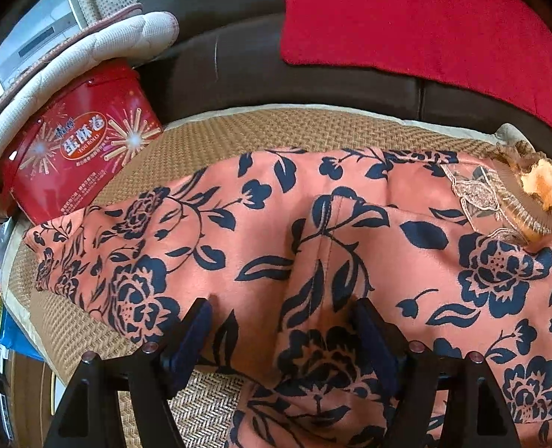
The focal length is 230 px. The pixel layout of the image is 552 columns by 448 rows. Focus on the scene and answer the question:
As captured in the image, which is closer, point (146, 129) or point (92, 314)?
point (92, 314)

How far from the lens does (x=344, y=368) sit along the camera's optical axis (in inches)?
3.75

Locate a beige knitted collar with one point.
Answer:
(531, 193)

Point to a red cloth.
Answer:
[430, 33]

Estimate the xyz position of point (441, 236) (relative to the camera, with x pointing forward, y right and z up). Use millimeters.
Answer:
(130, 114, -6)

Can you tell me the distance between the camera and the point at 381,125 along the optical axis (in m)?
0.243

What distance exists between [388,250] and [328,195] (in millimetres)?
56

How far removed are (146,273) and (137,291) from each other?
0.015 m

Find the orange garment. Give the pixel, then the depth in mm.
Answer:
[273, 227], 148 mm

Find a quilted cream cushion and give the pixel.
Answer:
(107,42)

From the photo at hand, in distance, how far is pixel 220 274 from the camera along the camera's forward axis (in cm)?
13.3

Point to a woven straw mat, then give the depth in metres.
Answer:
(300, 130), 0.246 metres

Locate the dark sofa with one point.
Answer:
[225,71]

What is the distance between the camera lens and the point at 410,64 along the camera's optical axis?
0.796ft

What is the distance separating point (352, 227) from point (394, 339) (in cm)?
8.3

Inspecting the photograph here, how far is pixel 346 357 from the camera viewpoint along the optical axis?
0.098m

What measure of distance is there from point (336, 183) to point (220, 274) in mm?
106

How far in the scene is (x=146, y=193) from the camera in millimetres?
229

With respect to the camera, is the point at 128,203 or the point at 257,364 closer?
the point at 257,364

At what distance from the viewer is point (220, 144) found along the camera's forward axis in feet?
0.860

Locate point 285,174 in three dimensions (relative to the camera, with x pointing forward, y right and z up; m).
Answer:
(0.175, 0.007, 0.038)

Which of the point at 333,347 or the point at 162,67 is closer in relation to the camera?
the point at 333,347

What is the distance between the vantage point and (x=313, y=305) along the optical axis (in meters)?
0.114
